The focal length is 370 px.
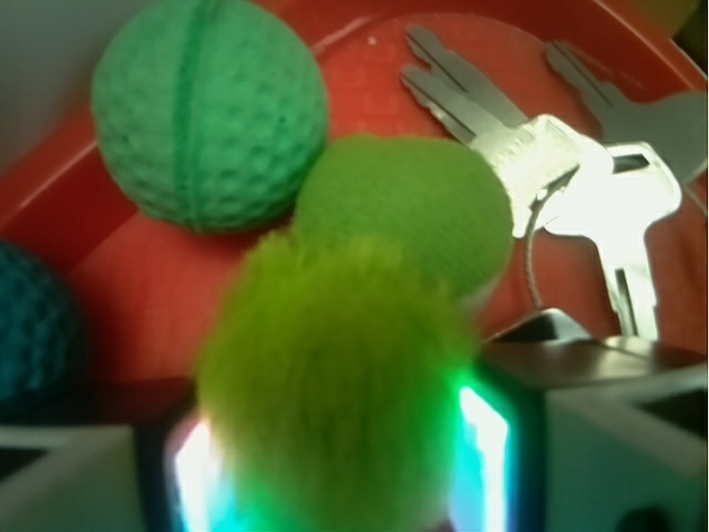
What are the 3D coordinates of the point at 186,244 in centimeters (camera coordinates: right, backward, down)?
(-3.5, -8.4, -0.6)

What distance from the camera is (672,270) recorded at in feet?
0.262

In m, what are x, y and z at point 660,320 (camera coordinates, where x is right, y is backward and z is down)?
(0.074, -0.077, 0.011)

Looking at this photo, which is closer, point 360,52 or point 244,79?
point 244,79

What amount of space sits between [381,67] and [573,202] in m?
0.058

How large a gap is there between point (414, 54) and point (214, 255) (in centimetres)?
7.3

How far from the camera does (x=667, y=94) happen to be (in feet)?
0.271

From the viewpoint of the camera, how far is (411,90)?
3.59 inches

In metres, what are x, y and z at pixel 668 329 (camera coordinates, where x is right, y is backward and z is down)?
(0.076, -0.077, 0.013)

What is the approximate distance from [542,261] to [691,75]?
0.065m

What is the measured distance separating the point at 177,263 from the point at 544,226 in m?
0.083

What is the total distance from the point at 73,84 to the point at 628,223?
0.126m

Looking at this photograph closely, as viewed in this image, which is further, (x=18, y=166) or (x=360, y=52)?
(x=360, y=52)

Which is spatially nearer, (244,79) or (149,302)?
(244,79)

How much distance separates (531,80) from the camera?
92mm

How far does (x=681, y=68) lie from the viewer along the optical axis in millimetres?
80

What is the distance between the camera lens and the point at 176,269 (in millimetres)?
83

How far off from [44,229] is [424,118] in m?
0.092

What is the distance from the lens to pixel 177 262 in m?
0.083

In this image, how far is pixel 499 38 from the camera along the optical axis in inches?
3.78

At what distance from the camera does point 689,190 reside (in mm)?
84
